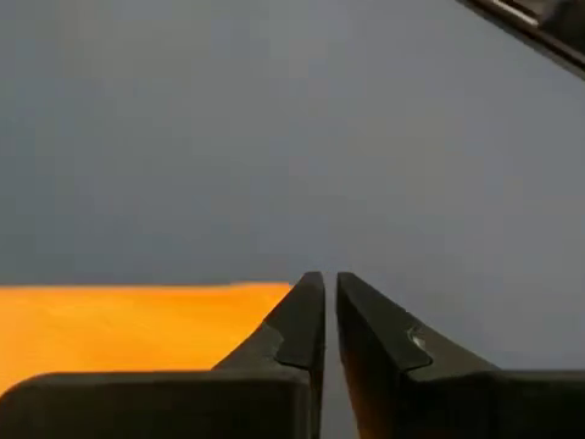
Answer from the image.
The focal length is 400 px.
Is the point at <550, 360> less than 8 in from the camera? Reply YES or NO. YES
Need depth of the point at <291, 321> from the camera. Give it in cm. Approximately 7.5 cm.
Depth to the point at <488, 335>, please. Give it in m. Maybe 0.149 m.
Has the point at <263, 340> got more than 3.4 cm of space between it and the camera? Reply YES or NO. YES
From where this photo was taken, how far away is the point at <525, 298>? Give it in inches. Looks like 6.2 in.
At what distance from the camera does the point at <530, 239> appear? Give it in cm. Roughly 17.1 cm.
